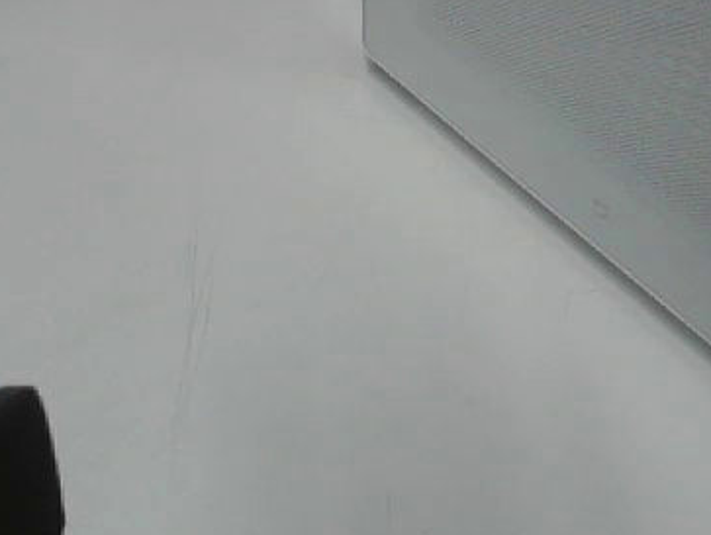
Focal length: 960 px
Q1. i need the depth for pixel [494, 8]
A1. 41.6 cm

Q2. what is distance between pixel [98, 165] and pixel [326, 292]
A2. 14.0 cm

Q3. Which sits closer to the camera, pixel [590, 322] or pixel [655, 108], in this frame?
A3. pixel [655, 108]

Q4. what depth is pixel [398, 242] at
A4. 46.1 cm

Q5. What depth would a depth sensor at the camera report for pixel [666, 28]?
A5. 33.7 cm

Q6. At what distance from the camera does pixel [326, 292] appear?
A6. 44.3 cm

Q7. For the log: distance between pixel [655, 108] and pixel [494, 8]?
A7. 9.3 cm

